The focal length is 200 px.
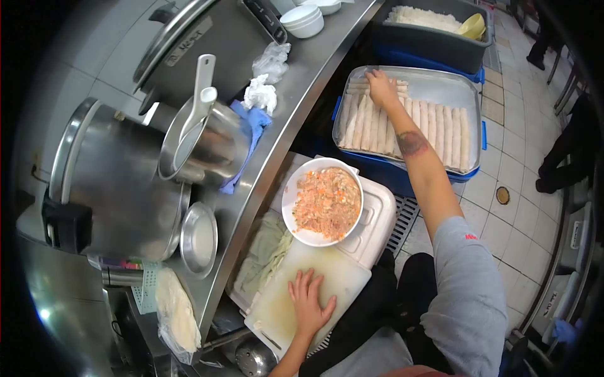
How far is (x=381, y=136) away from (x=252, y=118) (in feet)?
1.151

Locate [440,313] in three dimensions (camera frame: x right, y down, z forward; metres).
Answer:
(0.138, 0.125, 0.146)

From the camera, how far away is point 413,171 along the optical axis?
338 mm

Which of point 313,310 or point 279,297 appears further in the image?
point 279,297

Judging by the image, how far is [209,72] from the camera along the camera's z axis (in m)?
0.249

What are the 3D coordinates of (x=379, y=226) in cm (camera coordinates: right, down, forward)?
(15.2, 6.3, 41.7)

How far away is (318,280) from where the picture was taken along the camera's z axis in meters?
0.417

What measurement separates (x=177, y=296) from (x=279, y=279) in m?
0.295

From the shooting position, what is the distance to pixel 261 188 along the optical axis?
13.80 inches

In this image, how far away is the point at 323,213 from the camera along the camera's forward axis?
442 mm

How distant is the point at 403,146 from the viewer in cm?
37.0

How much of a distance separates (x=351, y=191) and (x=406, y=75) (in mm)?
490

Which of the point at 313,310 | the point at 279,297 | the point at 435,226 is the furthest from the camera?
the point at 279,297

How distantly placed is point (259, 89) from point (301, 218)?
30.7 cm

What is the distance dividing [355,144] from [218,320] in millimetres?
1255

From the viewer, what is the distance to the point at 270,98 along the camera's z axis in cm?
34.7

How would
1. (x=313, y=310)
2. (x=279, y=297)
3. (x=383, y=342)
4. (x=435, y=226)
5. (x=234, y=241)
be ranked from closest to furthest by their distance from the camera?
(x=383, y=342) < (x=435, y=226) < (x=234, y=241) < (x=313, y=310) < (x=279, y=297)

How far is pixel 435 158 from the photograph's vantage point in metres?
0.308

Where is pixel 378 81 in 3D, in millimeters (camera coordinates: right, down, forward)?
(176, -310, 426)

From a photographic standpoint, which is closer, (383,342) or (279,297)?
(383,342)

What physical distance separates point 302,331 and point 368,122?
1.953 ft

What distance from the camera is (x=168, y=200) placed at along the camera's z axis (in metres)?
0.406

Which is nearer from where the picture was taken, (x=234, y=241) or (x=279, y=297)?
(x=234, y=241)
